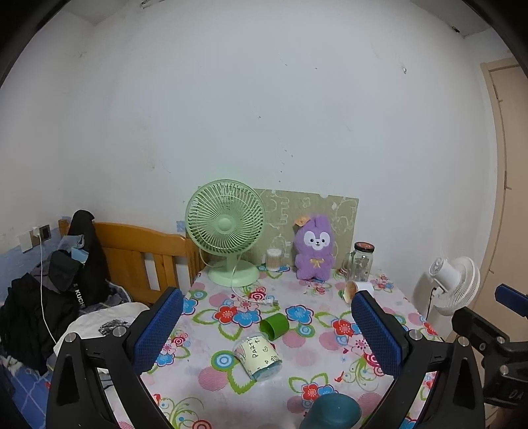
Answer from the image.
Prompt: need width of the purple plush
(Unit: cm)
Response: 12.4 cm

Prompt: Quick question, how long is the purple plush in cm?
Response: 21.2 cm

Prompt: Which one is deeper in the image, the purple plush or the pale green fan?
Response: The purple plush

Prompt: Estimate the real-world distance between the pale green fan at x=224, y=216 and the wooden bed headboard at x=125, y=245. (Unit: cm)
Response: 55.5 cm

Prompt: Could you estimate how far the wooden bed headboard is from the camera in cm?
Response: 72.3 cm

